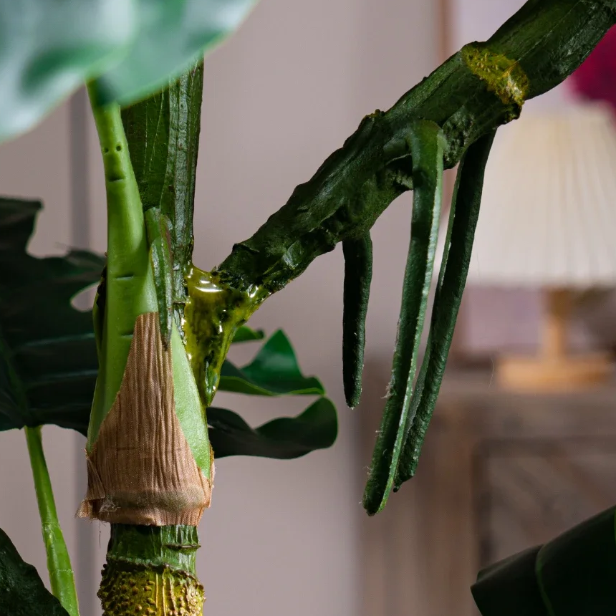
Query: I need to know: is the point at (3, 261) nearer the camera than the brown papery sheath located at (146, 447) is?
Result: No
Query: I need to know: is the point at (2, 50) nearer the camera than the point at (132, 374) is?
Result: Yes
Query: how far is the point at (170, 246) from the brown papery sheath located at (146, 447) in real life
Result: Around 6.8 cm, point to point.
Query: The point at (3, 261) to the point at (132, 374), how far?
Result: Looks like 27.4 cm.
